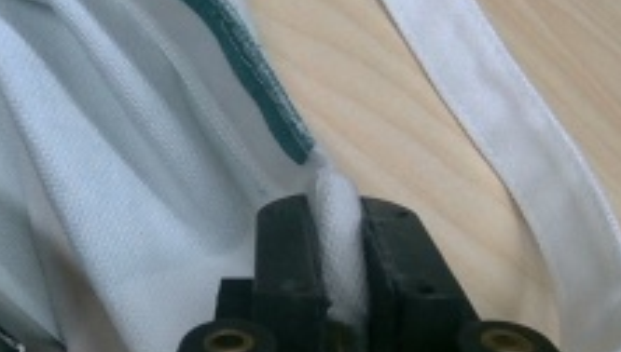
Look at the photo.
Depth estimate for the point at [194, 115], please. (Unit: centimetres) 14.5
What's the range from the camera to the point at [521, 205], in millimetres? 192
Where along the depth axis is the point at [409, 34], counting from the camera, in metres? 0.201
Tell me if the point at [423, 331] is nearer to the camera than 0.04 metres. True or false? False.
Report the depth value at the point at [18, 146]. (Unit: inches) 5.9
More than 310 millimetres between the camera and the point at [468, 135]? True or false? False.
